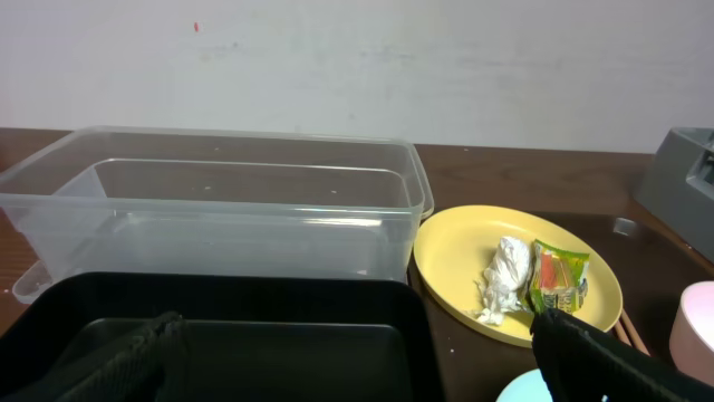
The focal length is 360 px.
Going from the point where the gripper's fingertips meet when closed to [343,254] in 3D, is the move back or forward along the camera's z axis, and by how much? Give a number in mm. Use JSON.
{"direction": "forward", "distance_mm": 181}

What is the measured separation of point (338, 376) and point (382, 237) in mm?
102

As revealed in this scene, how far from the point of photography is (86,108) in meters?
0.556

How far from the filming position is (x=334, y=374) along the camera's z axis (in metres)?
0.254

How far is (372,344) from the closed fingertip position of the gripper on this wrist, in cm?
19.7

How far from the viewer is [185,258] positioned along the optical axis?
0.278m

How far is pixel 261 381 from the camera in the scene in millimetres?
246

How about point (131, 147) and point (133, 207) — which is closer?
point (133, 207)

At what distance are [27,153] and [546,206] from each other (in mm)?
717

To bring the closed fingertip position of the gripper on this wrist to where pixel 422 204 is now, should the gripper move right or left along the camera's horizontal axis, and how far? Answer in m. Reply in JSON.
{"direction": "right", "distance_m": 0.045}

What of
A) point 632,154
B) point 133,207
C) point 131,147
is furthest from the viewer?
point 632,154

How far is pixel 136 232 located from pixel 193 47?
0.362 m

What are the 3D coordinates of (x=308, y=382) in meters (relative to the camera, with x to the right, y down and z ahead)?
(-0.035, 0.124, 0.247)

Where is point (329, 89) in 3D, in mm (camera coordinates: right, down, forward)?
(-47, -173, 561)

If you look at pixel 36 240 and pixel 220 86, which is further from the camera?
pixel 220 86

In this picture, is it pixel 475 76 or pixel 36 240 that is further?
pixel 475 76

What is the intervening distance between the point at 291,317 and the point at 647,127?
0.685 metres

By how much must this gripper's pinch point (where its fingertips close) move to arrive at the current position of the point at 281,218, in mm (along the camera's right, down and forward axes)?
(-53, -22, 155)

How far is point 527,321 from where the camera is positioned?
0.979ft

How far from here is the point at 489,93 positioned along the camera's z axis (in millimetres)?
576

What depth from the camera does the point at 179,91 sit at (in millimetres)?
549

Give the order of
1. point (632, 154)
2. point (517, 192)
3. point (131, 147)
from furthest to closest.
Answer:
point (632, 154) → point (517, 192) → point (131, 147)

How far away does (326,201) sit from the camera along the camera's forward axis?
0.396 m

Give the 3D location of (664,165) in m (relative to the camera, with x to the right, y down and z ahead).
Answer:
(0.388, -0.046, 0.457)

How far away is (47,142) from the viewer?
21.22 inches

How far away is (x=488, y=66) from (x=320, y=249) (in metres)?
0.436

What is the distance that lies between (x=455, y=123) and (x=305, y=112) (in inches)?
9.74
